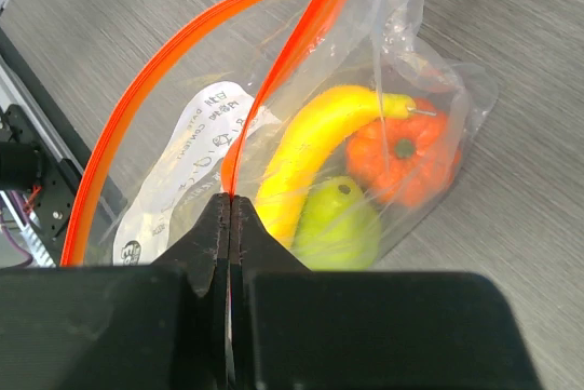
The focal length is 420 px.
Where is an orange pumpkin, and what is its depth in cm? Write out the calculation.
Location: (401, 157)
Edge pixels: (361, 181), (443, 139)
Span in pixels = √((443 − 361)² + (181 − 139)²) = 92 px
True span ≈ 6.9 cm
Distance from the camera = focal length × true span / span in pixels = 420 × 6.9 / 92 = 31.5 cm
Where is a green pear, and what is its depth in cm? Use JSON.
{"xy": [338, 232], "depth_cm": 30.9}
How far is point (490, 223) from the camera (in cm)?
31.1
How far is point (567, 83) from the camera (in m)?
0.293
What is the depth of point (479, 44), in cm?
32.1
